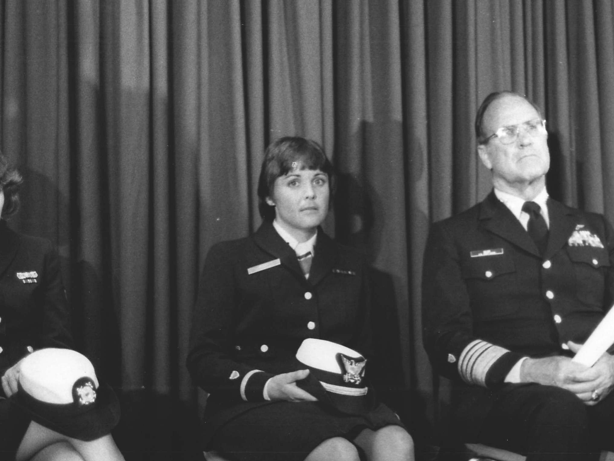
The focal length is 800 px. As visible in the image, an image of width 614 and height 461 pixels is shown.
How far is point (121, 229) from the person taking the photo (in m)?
2.89

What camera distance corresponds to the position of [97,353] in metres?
2.89

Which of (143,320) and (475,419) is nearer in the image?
(475,419)

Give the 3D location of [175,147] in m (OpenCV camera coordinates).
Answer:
(-0.49, -0.31, 2.95)

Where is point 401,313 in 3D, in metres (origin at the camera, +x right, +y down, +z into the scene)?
(0.36, 0.31, 3.03)

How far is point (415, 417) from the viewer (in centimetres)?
298

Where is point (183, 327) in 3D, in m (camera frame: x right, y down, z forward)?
(-0.45, 0.36, 2.93)

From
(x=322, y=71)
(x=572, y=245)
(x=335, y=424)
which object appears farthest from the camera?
(x=322, y=71)

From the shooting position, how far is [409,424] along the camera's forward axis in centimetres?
295

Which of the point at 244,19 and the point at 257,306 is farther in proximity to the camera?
the point at 244,19

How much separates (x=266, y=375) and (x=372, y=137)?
1.15 meters

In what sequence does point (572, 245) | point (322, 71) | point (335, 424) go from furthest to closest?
point (322, 71), point (572, 245), point (335, 424)

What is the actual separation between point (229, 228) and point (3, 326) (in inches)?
35.5

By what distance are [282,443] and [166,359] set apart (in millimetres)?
918

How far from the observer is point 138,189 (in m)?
2.91

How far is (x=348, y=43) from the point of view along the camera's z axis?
3.04 metres

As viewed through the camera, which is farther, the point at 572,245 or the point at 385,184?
the point at 385,184

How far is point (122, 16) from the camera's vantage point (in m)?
2.89

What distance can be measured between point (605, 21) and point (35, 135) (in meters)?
2.20

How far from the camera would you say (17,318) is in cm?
242

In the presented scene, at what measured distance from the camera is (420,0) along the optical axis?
302cm

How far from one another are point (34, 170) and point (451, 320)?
1.57 metres

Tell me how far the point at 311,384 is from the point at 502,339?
667mm
